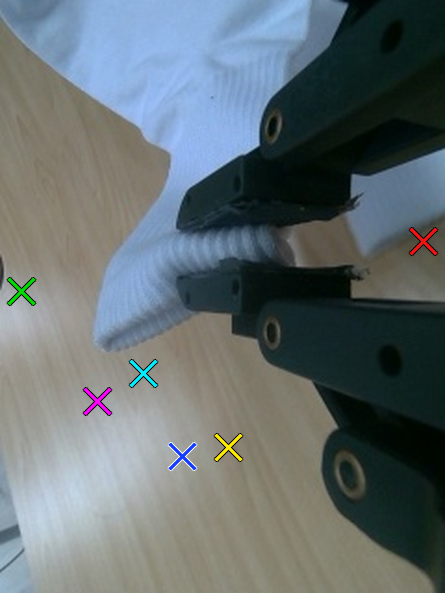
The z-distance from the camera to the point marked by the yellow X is 22 cm.
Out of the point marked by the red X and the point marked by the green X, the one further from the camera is the point marked by the green X.
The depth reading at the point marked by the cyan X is 26 cm.
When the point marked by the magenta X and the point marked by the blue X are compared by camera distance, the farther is the point marked by the magenta X.
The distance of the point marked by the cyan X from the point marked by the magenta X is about 6 cm.
